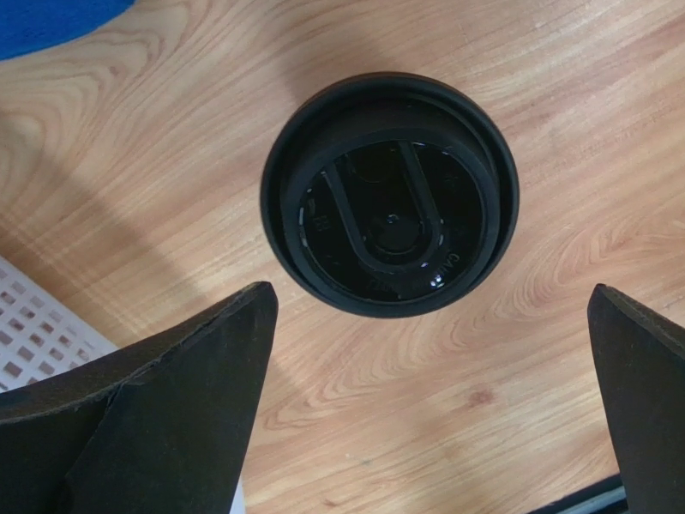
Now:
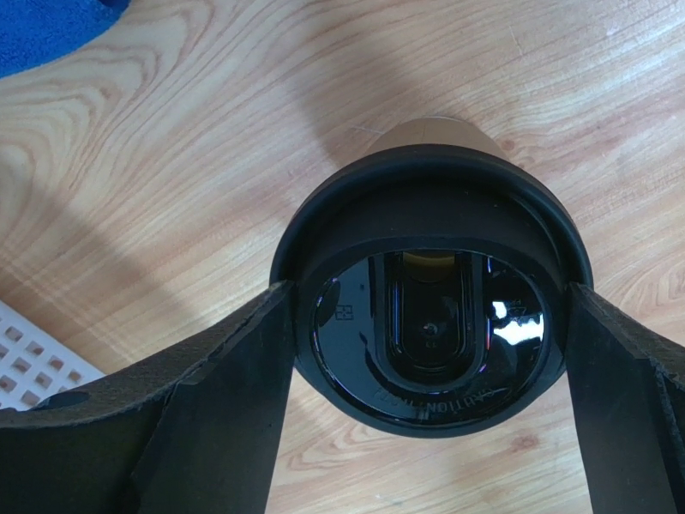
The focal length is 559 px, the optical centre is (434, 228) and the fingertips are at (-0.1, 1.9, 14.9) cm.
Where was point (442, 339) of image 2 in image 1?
[402, 226]
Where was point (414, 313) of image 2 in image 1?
[376, 208]
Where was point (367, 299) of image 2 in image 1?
[339, 205]
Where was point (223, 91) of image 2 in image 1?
[217, 70]
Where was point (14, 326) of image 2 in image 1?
[18, 281]
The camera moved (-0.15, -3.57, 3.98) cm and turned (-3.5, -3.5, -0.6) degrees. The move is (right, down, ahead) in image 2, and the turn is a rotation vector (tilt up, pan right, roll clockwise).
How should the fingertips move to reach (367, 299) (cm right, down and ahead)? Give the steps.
Match in image 1: (339, 205)
Lens distortion: small
Without the rotation = (339, 205) rotated by (3.5, 3.5, 0.6) degrees = (374, 170)
Shift in y = 170 - 299 = -129 px
Pixels from centre = 170 - 228 = -58 px
Depth = (focal length * move down - pixels from centre * move ahead) / shift = (559 * (-3.57) - (-58) * 3.98) / (-129) = (-1995.63 - (-230.84)) / (-129) = -1764.79 / (-129) = 13.7 cm
Right of the camera = (x - centre x) * depth / focal length = (367 - 434) * 13.7 / 559 = -1.6 cm
Down from the camera = (y - centre y) * depth / focal length = (299 - 228) * 13.7 / 559 = 1.7 cm
From the fingertips = (right, down, depth) - fingertips = (-1.6, 1.7, 13.7) - (-0.1, 1.9, 14.9) = (-1.5, -0.2, -1.2) cm
Is that point where the fingertips would close? maybe
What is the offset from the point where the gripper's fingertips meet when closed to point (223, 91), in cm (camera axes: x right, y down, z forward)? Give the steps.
Match in image 1: (217, 70)
Lens distortion: small
Without the rotation = (217, 70) rotated by (3.5, 3.5, 0.6) degrees = (254, 34)
Shift in y = 34 - 91 = -57 px
Pixels from centre = 34 - 228 = -194 px
Depth = (focal length * move down - pixels from centre * move ahead) / shift = (559 * (-3.57) - (-194) * 3.98) / (-57) = (-1995.63 - (-772.12)) / (-57) = -1223.51 / (-57) = 21.5 cm
Right of the camera = (x - centre x) * depth / focal length = (223 - 434) * 21.5 / 559 = -8.1 cm
Down from the camera = (y - centre y) * depth / focal length = (91 - 228) * 21.5 / 559 = -5.3 cm
From the fingertips = (right, down, depth) - fingertips = (-8.1, -5.3, 21.5) - (-0.1, 1.9, 14.9) = (-8.0, -7.2, 6.6) cm
Is that point where the fingertips would close? no
